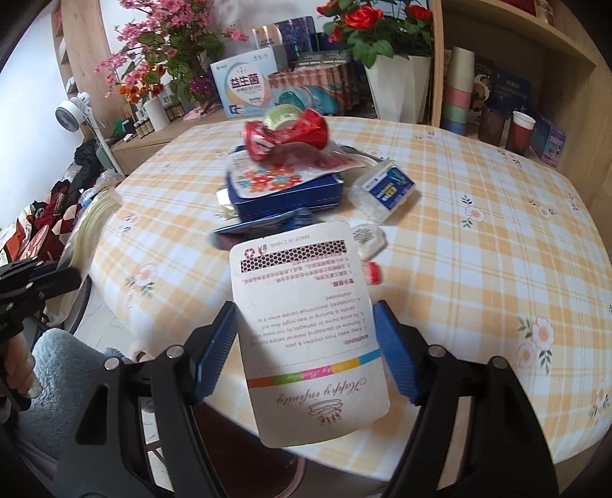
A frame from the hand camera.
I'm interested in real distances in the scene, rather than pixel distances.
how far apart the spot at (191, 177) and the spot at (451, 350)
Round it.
I get 19 inches.

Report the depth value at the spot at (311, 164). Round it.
11 inches from the camera.

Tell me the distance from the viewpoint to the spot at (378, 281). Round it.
Somewhere near 8 inches.

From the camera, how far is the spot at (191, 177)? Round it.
It's 16 inches away.

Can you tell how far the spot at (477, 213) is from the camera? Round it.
Maybe 10 inches.

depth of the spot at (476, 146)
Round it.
I'd estimate 14 inches.

